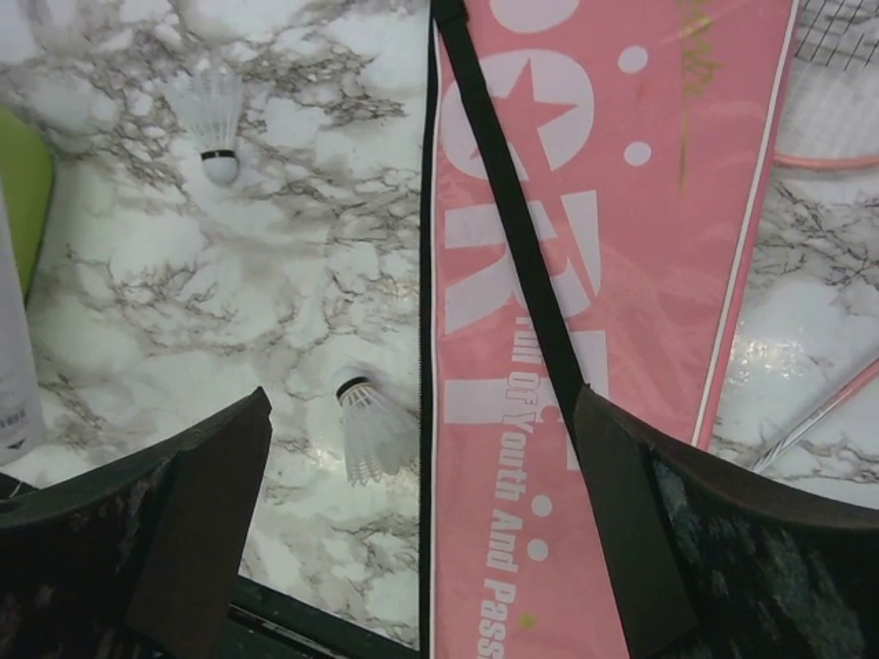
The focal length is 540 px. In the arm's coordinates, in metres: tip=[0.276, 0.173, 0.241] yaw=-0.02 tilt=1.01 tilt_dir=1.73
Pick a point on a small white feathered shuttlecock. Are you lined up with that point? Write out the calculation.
Small white feathered shuttlecock: pixel (379, 431)
Spot straight below the gripper: (521, 397)
Offset right in the image ≈ -0.110 m
Offset up in the image ≈ -0.024 m
Image right, in the arm's axes = (cos(yaw), sin(yaw)) = (cos(-0.02), sin(-0.02)) = (1.000, -0.020)
Image up, in the arm's axes = (-sin(yaw), cos(yaw)) = (0.020, 1.000)
Move = offset right × image right + offset up × image up = -0.110 × (1.000, -0.020) + (-0.024) × (0.020, 1.000) = (-0.110, -0.022) m
Target = tip + move = (0.276, 0.173) + (-0.110, -0.022) = (0.166, 0.151) m
Length of the move = √((-0.110)² + (-0.022)²) = 0.112 m
Lined up (within 0.02 m)? 0.112 ≥ 0.02, so no
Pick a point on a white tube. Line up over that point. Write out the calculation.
White tube: pixel (22, 424)
Spot straight below the gripper: (521, 397)
Offset right in the image ≈ -0.346 m
Offset up in the image ≈ -0.015 m
Image right, in the arm's axes = (cos(yaw), sin(yaw)) = (cos(-0.02), sin(-0.02)) = (1.000, -0.020)
Image up, in the arm's axes = (-sin(yaw), cos(yaw)) = (0.020, 1.000)
Move = offset right × image right + offset up × image up = -0.346 × (1.000, -0.020) + (-0.015) × (0.020, 1.000) = (-0.346, -0.008) m
Target = tip + move = (0.276, 0.173) + (-0.346, -0.008) = (-0.070, 0.165) m
Length of the move = √((-0.346)² + (-0.008)²) = 0.346 m
Lined up to begin with (within 0.02 m)? 0.346 ≥ 0.02, so no
